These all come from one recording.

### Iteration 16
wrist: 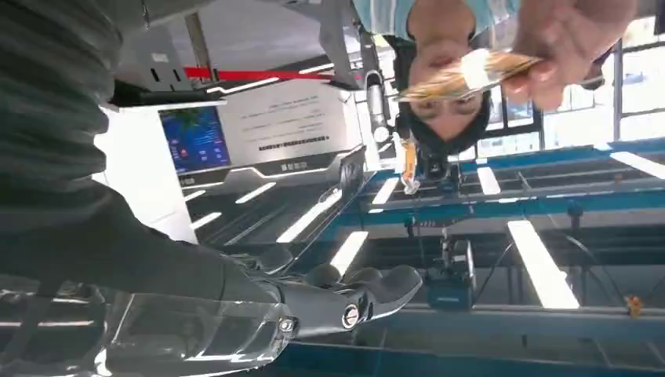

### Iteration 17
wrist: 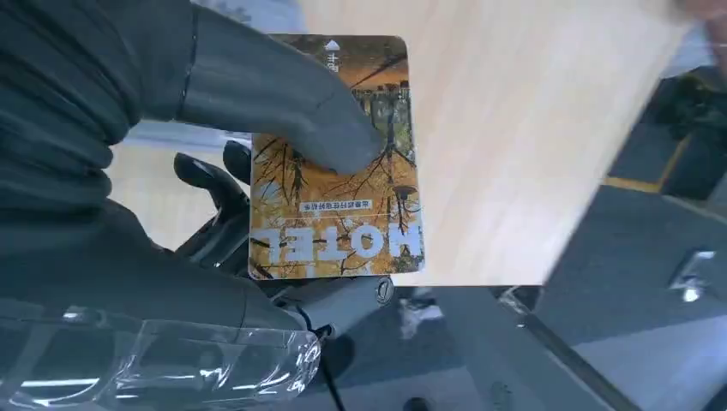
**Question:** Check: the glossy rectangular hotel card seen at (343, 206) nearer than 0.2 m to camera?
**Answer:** Yes

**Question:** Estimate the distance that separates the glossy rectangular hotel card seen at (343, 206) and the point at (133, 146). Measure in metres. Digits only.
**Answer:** 0.15

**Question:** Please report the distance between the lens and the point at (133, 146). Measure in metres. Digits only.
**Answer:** 0.20

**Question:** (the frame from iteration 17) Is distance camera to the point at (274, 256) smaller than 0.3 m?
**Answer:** Yes

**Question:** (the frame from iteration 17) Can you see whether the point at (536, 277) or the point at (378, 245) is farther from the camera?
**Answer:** point at (536, 277)

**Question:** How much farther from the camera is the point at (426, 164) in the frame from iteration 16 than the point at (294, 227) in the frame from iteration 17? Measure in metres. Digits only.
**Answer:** 2.03

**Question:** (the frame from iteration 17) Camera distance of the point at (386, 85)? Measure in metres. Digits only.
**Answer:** 0.12

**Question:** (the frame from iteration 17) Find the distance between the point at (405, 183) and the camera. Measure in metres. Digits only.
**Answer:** 0.12

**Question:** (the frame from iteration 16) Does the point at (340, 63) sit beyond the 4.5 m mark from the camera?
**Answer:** No

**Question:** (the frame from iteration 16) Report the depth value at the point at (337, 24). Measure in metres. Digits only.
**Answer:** 3.14

